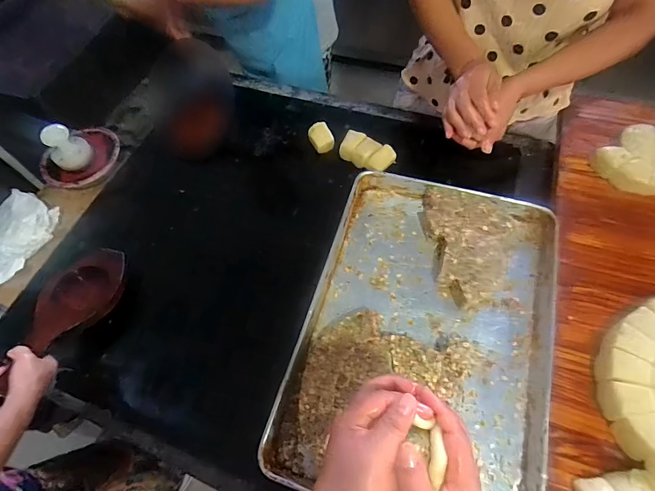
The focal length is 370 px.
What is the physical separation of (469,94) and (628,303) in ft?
1.50

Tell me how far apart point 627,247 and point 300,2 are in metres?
0.94

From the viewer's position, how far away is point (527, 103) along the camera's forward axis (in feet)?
2.65

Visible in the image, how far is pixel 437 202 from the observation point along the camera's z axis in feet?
2.48

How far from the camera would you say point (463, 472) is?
29.9 centimetres

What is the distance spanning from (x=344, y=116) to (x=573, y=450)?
0.82 metres

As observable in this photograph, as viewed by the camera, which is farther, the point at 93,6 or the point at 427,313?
the point at 93,6

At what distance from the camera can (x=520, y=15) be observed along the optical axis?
649 mm

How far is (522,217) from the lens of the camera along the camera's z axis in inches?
30.49

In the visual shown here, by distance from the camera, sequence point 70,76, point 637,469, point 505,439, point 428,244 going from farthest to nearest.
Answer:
point 70,76 > point 428,244 > point 505,439 > point 637,469

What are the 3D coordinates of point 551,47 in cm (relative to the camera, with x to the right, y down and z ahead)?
(39.6, -35.0, 67.0)

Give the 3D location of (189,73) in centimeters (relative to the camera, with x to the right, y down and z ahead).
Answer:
(-40.1, -50.0, 106.4)

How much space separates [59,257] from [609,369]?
104.9 centimetres

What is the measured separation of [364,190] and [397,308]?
0.28 metres

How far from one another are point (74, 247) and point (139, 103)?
0.48 metres

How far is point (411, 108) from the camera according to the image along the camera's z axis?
94.7 cm

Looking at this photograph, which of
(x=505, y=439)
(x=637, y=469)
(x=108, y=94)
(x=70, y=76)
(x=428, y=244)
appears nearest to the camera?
(x=637, y=469)

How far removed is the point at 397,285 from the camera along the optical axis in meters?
0.73

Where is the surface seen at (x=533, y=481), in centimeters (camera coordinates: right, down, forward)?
(29.6, 33.9, 54.2)

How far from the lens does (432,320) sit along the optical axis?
69.9 cm

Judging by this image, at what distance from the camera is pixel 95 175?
880 millimetres

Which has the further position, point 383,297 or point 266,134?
point 266,134

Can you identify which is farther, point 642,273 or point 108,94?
point 108,94
